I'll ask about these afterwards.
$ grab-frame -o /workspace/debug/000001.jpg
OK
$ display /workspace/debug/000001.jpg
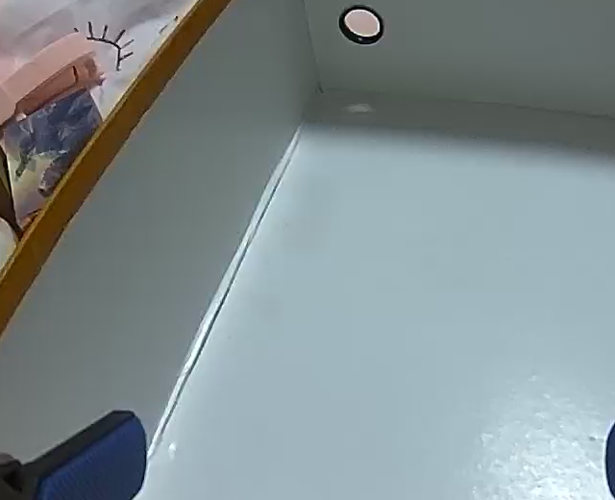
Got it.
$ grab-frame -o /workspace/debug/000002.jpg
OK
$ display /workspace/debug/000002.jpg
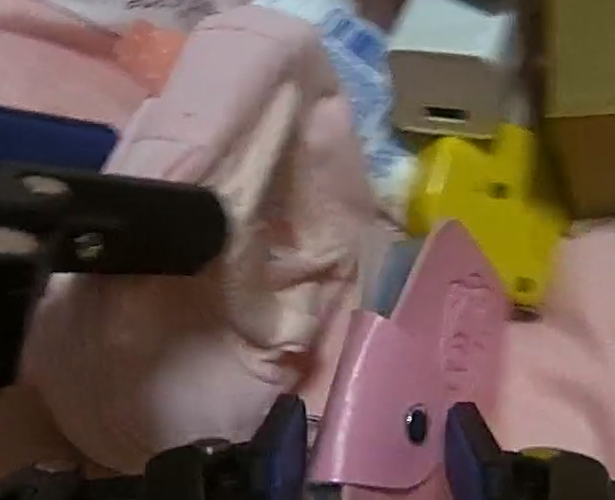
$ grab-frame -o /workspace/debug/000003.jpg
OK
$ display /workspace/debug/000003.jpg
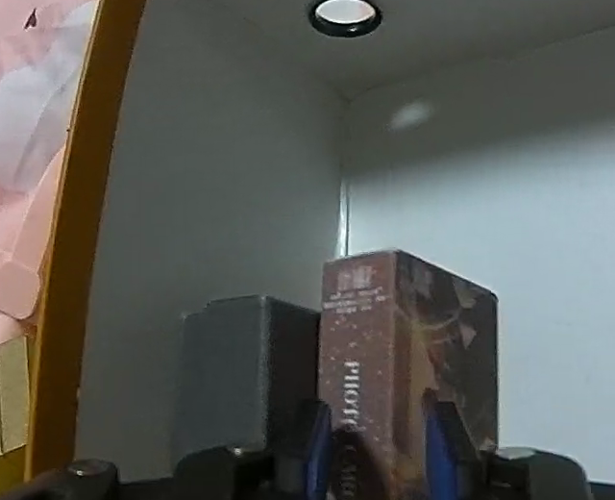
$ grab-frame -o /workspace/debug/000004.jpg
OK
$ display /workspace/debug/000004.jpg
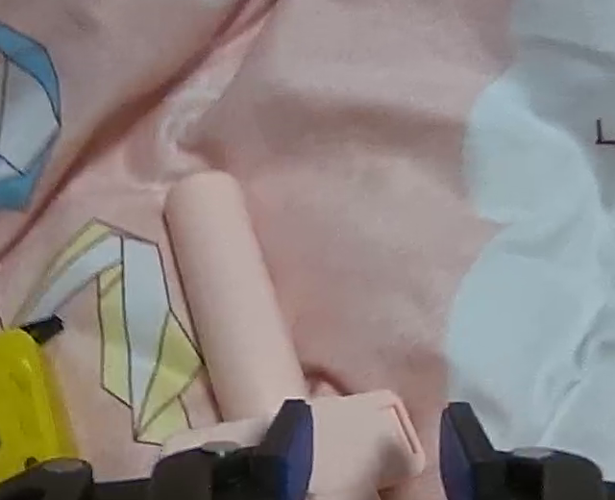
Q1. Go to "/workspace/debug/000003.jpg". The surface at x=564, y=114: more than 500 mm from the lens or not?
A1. No

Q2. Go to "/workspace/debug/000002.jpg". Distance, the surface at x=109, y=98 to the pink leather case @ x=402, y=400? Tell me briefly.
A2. About 121 mm.

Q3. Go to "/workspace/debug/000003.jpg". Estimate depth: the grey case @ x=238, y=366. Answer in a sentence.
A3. I'd estimate 177 mm.

